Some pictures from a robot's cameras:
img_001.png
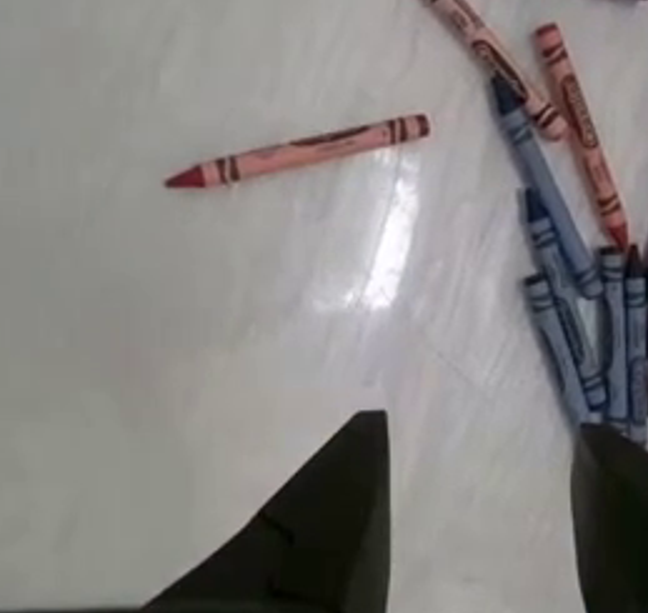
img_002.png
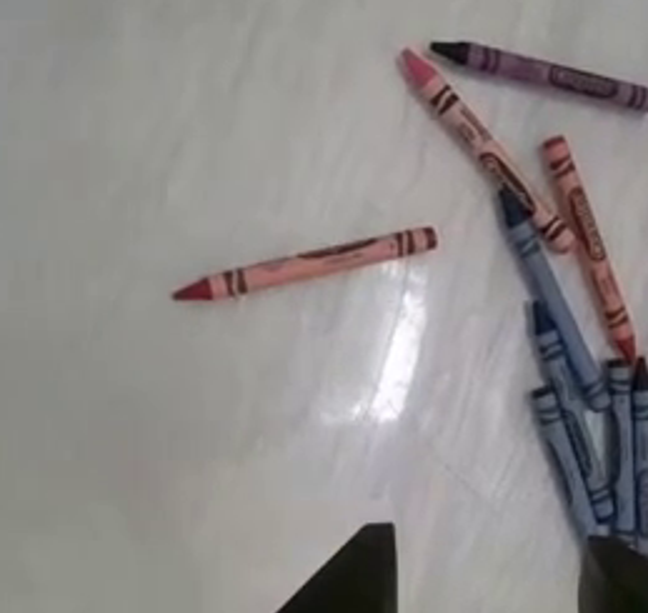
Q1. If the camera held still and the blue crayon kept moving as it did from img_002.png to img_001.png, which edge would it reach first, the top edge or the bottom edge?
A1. The top edge.

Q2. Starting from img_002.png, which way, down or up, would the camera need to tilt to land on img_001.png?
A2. Down.

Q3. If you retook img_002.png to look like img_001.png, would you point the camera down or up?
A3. Down.

